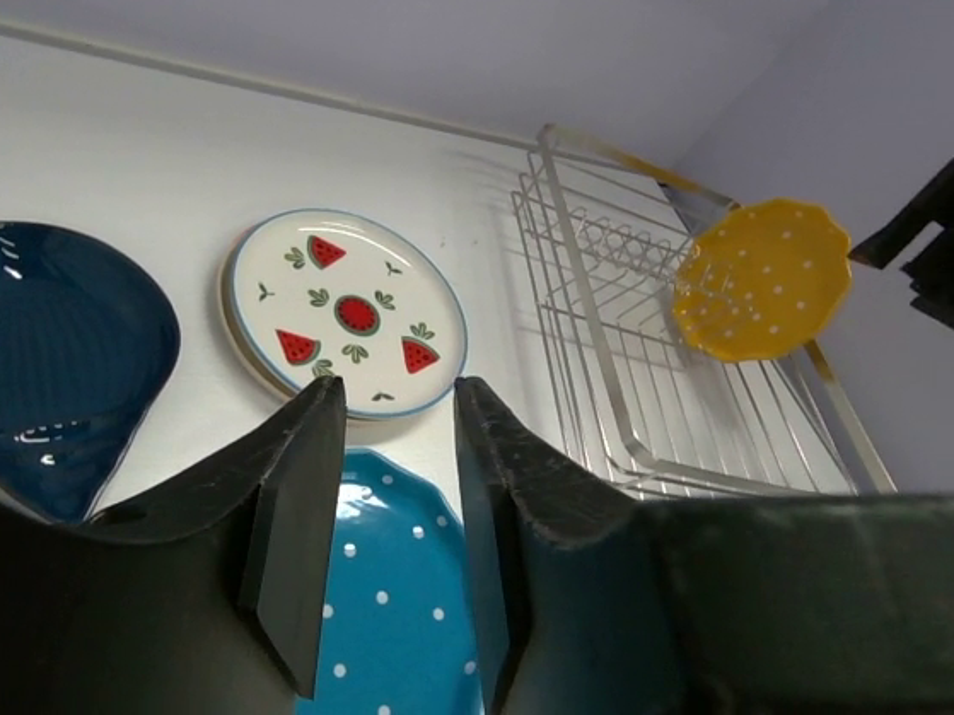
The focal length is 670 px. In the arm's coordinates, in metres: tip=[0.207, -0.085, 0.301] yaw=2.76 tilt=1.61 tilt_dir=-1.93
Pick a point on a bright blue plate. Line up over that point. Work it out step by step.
Bright blue plate: pixel (396, 647)
Spot straight below the gripper: (168, 681)
Error right in the image ≈ 0.120 m
Error up in the image ≈ 0.026 m
Image right, in the arm's axes = (cos(yaw), sin(yaw)) = (cos(2.76), sin(2.76)) = (-0.928, 0.372)
Image up, in the arm's axes = (-sin(yaw), cos(yaw)) = (-0.372, -0.928)
Move = error right × image right + error up × image up = 0.120 × (-0.928, 0.372) + 0.026 × (-0.372, -0.928) = (-0.121, 0.021) m
New position = tip + move = (0.207, -0.085) + (-0.121, 0.021) = (0.086, -0.064) m
Length of the move = √((-0.121)² + 0.021²) = 0.123 m
Lined up before moving (within 0.02 m)? 0.123 ≥ 0.02, so no
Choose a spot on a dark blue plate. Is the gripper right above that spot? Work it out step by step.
Dark blue plate: pixel (33, 357)
Spot straight below the gripper: (168, 681)
Error right in the image ≈ -0.122 m
Error up in the image ≈ 0.160 m
Image right, in the arm's axes = (cos(yaw), sin(yaw)) = (cos(2.76), sin(2.76)) = (-0.928, 0.372)
Image up, in the arm's axes = (-sin(yaw), cos(yaw)) = (-0.372, -0.928)
Move = error right × image right + error up × image up = -0.122 × (-0.928, 0.372) + 0.160 × (-0.372, -0.928) = (0.054, -0.194) m
New position = tip + move = (0.207, -0.085) + (0.054, -0.194) = (0.261, -0.279) m
Length of the move = √(0.054² + (-0.194)²) = 0.201 m
Lined up (within 0.02 m)? 0.201 ≥ 0.02, so no
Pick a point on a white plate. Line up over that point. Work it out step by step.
White plate: pixel (328, 292)
Spot straight below the gripper: (168, 681)
Error right in the image ≈ 0.055 m
Error up in the image ≈ 0.289 m
Image right, in the arm's axes = (cos(yaw), sin(yaw)) = (cos(2.76), sin(2.76)) = (-0.928, 0.372)
Image up, in the arm's axes = (-sin(yaw), cos(yaw)) = (-0.372, -0.928)
Move = error right × image right + error up × image up = 0.055 × (-0.928, 0.372) + 0.289 × (-0.372, -0.928) = (-0.159, -0.248) m
New position = tip + move = (0.207, -0.085) + (-0.159, -0.248) = (0.048, -0.333) m
Length of the move = √((-0.159)² + (-0.248)²) = 0.295 m
Lined up before moving (within 0.02 m)? 0.295 ≥ 0.02, so no
